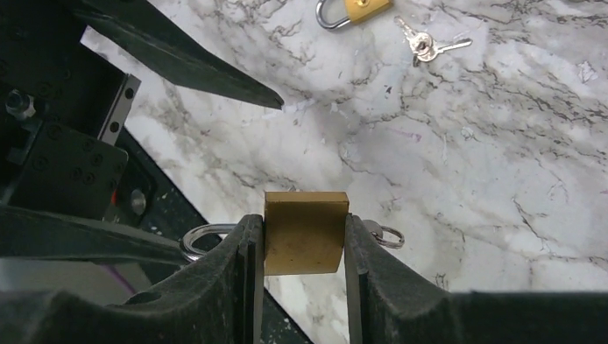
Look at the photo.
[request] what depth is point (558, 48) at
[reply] Looks like 0.203 m.
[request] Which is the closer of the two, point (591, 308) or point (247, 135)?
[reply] Point (591, 308) is closer.
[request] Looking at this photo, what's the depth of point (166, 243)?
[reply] About 0.166 m from the camera.
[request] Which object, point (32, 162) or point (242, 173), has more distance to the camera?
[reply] Point (242, 173), by depth.
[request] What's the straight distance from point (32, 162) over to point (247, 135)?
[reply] Roughly 0.198 m.
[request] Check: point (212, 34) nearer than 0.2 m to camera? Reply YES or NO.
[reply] NO
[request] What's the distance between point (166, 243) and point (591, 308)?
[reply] Around 0.159 m, point to point.
